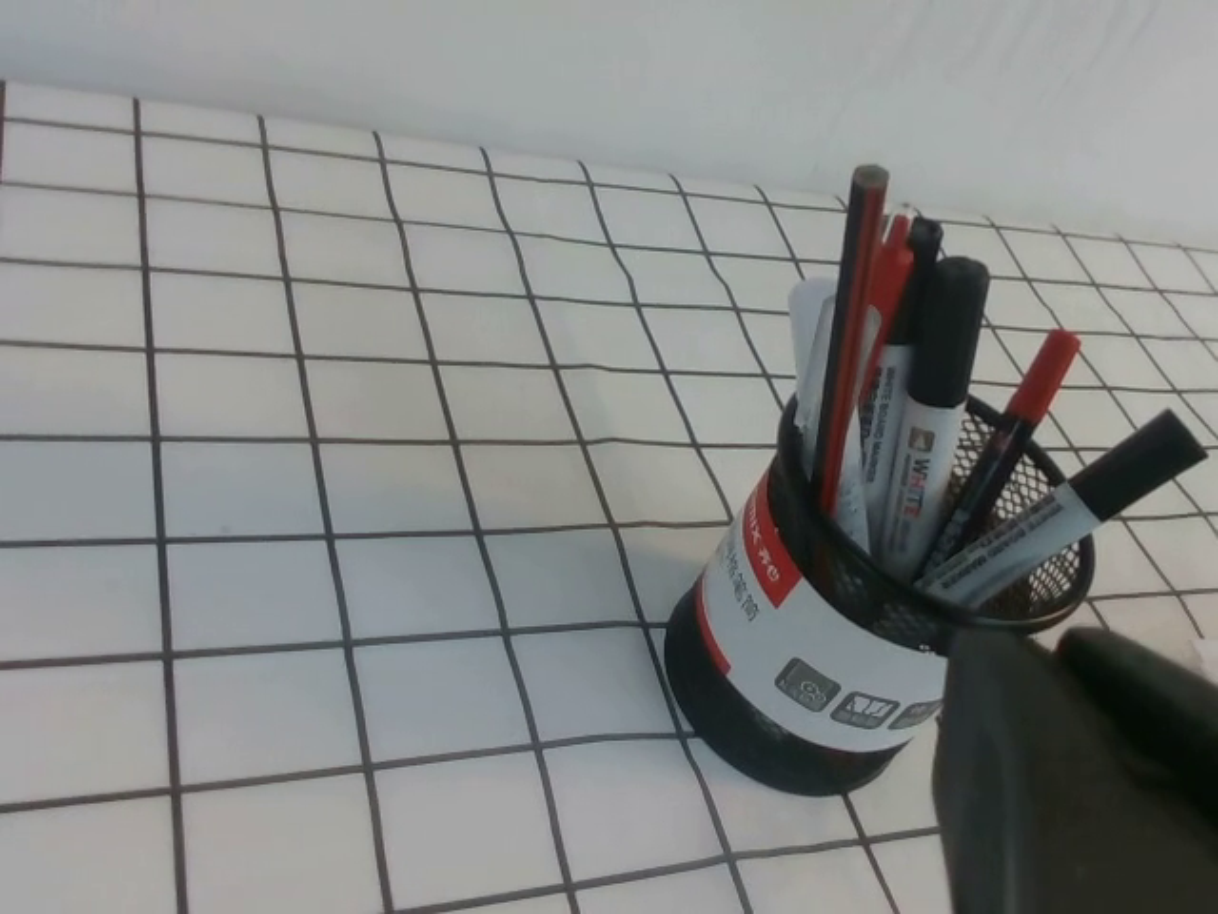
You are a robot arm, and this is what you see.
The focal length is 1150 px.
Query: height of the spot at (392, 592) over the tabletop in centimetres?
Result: 0.0 centimetres.
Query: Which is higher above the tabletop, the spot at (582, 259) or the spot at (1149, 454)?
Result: The spot at (1149, 454).
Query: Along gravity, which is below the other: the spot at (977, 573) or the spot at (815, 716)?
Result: The spot at (815, 716).
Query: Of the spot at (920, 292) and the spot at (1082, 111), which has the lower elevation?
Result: The spot at (1082, 111).
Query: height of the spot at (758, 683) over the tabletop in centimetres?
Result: 3.6 centimetres.
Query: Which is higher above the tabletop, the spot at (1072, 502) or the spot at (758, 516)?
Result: The spot at (1072, 502).
